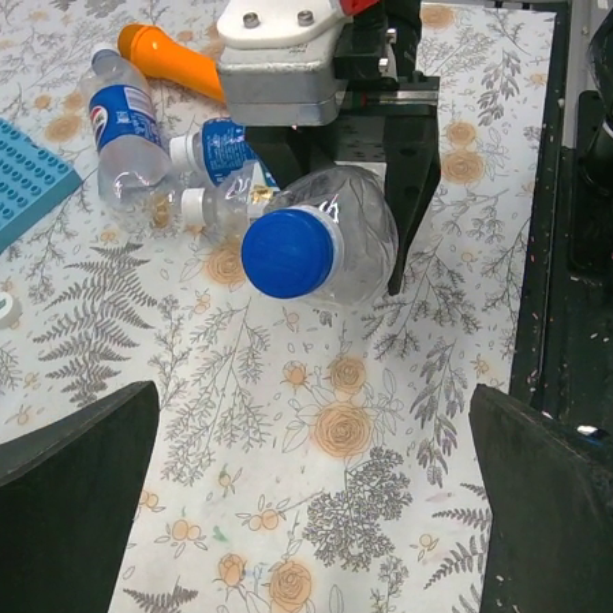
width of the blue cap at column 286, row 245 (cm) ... 3
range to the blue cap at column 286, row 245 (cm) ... 17
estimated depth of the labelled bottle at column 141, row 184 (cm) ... 42
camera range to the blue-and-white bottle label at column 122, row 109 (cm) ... 46
